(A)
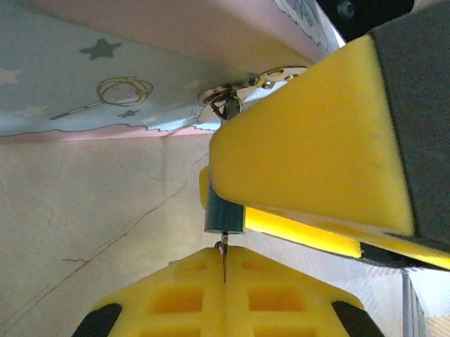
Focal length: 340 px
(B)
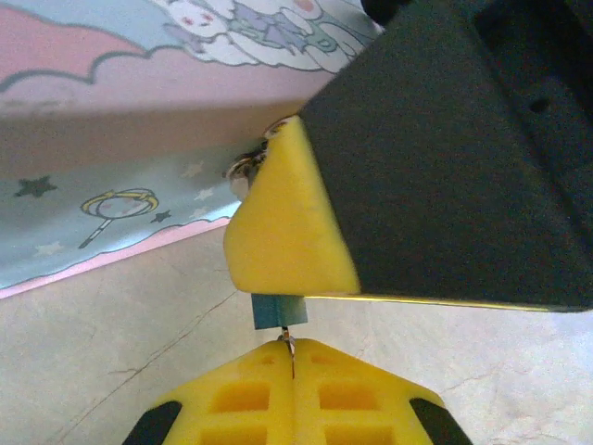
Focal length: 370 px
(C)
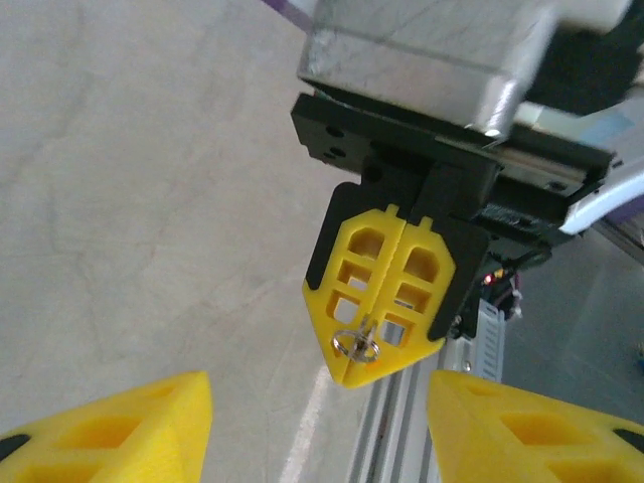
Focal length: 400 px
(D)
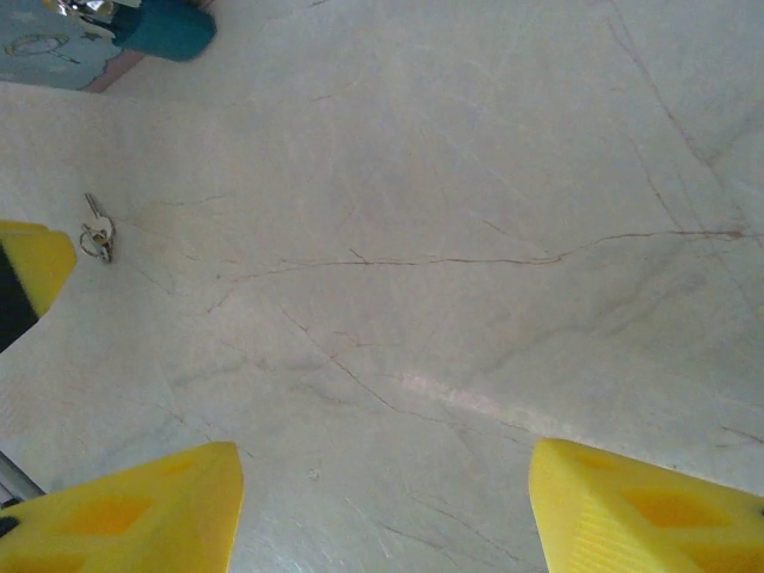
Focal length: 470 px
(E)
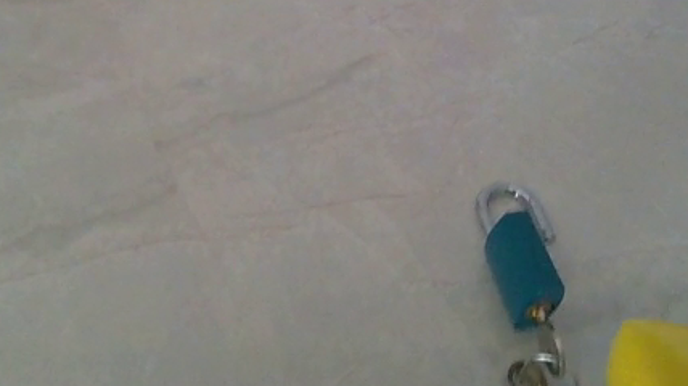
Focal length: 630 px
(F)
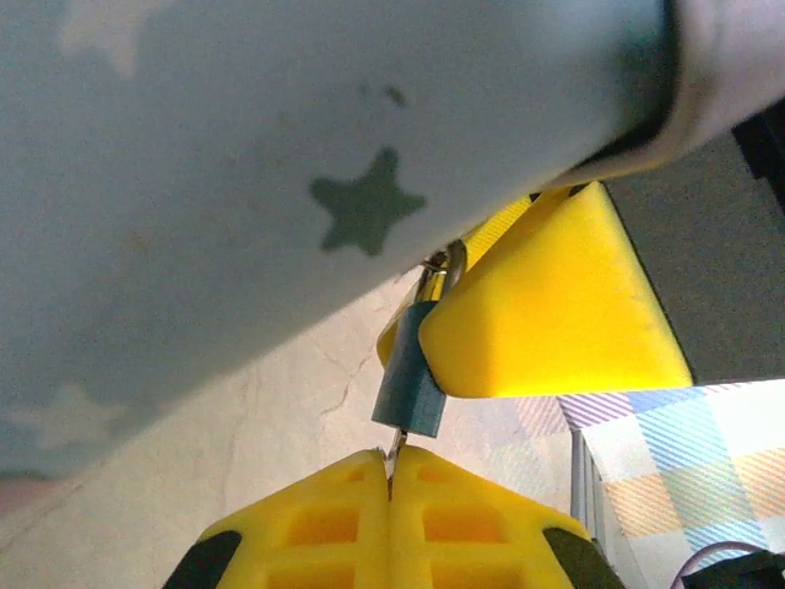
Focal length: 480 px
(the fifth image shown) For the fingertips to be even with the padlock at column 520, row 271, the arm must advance 69 mm.
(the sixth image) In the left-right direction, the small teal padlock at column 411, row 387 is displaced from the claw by 4 mm right.
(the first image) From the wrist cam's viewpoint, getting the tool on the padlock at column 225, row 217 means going up.
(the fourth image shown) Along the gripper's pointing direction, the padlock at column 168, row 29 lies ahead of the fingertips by 110 mm.
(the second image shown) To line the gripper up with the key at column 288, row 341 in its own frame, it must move 8 mm up.
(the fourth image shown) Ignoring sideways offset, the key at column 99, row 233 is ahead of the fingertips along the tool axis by 162 mm.
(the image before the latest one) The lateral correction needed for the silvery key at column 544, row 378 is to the right.
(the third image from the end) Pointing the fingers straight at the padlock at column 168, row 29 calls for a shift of 72 mm left and 82 mm up.
